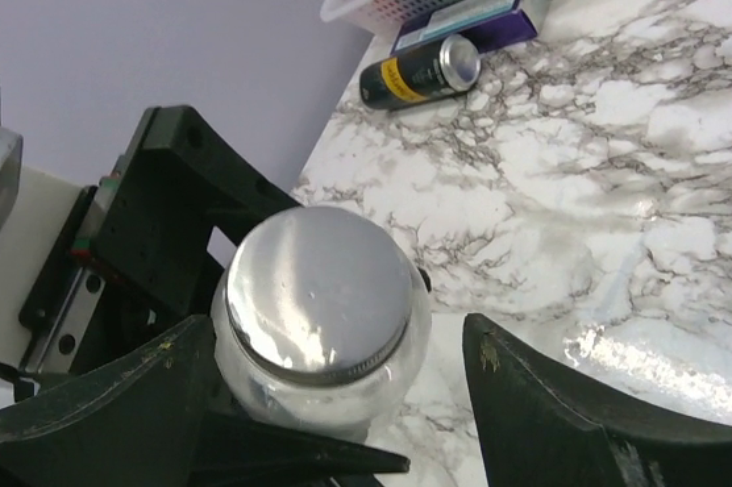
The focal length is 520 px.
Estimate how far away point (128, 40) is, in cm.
63.6
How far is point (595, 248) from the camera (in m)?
0.367
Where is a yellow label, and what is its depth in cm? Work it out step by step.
Location: (399, 87)
Edges: (383, 62), (414, 101)
Size in the image = √((414 - 383)² + (101 - 62)²) = 50 px
Physical size ≈ 5.8 cm
Depth = focal length · physical size / size in the image = 520 · 5.8 / 50 = 60.3 cm
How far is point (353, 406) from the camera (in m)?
0.149
